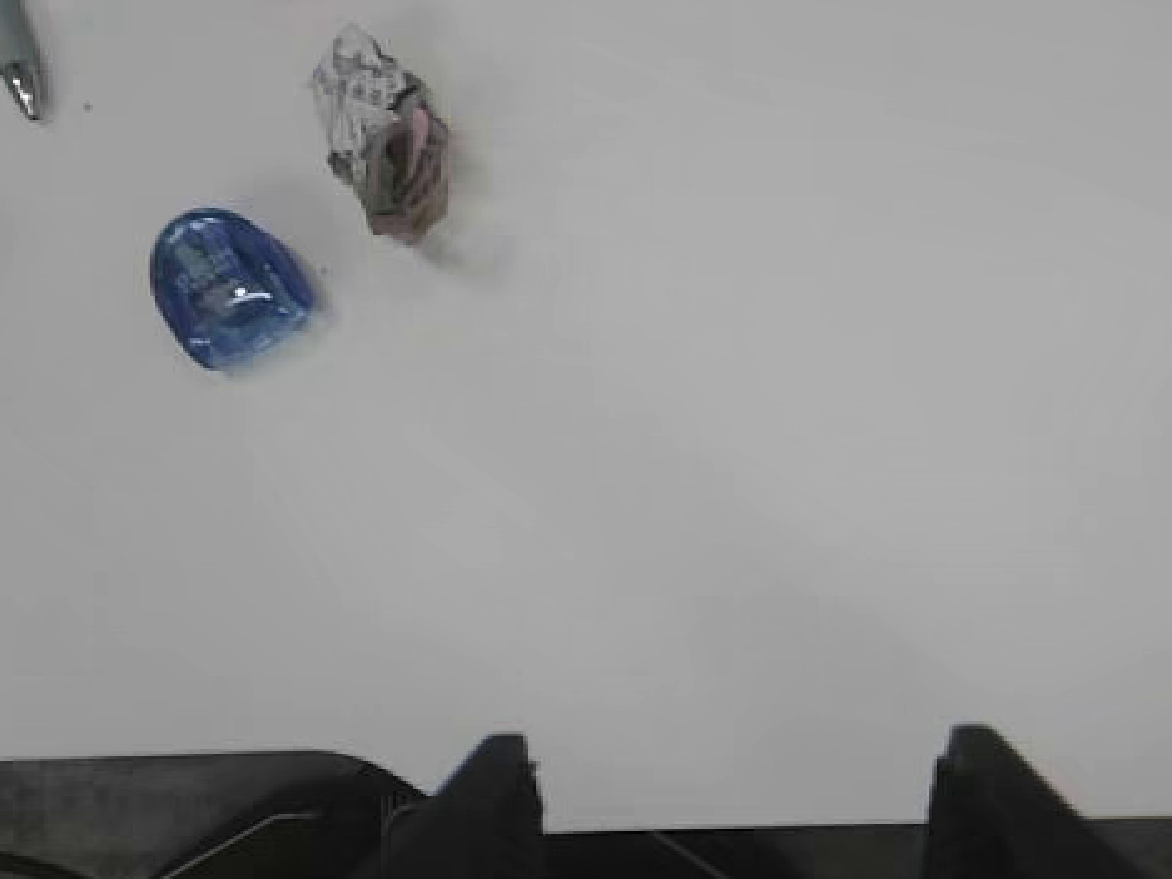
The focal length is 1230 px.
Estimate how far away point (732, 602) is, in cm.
33.7
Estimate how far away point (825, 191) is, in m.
0.347
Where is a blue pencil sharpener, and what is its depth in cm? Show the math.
Location: (229, 291)
Edges: (186, 216), (266, 349)
Size in the image = √((266 - 186)² + (349 - 216)²) = 155 px
Actual size ≈ 4.2 cm
Distance from the camera = focal length × actual size / size in the image = 1230 × 4.2 / 155 = 33.3 cm
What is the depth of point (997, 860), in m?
0.093
